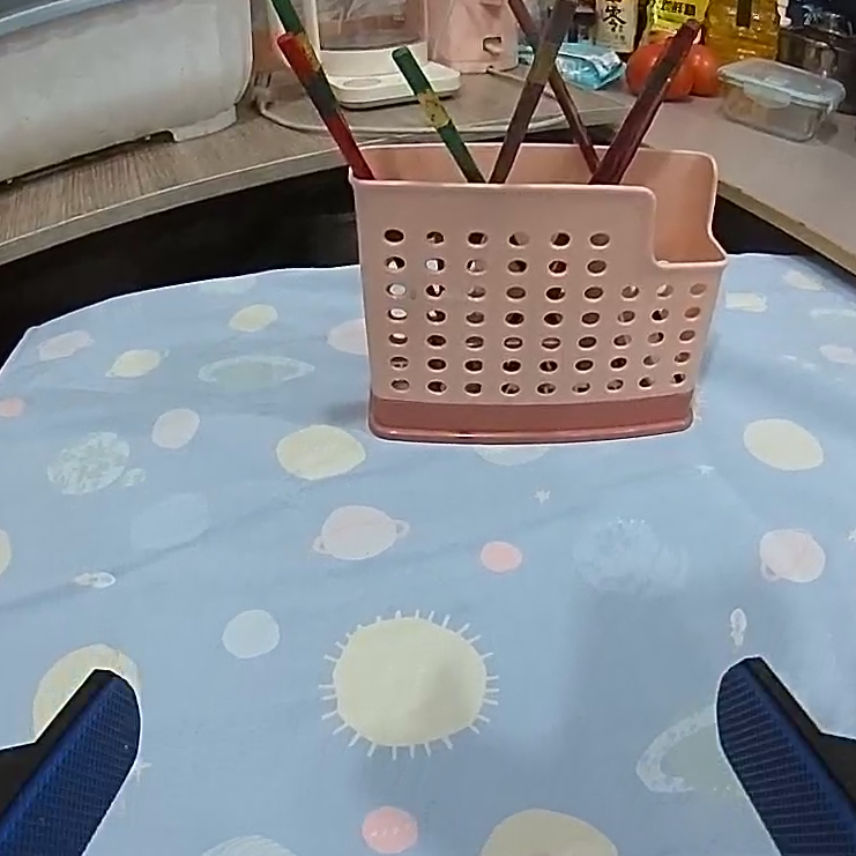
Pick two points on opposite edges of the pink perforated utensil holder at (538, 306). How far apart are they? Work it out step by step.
True span ≈ 15.8 cm
Opposite edges: (538, 146), (541, 440)
Span in pixels = √((541 − 538)² + (440 − 146)²) = 294 px
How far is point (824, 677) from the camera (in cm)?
26.3
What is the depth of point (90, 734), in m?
0.090
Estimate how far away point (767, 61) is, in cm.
78.8
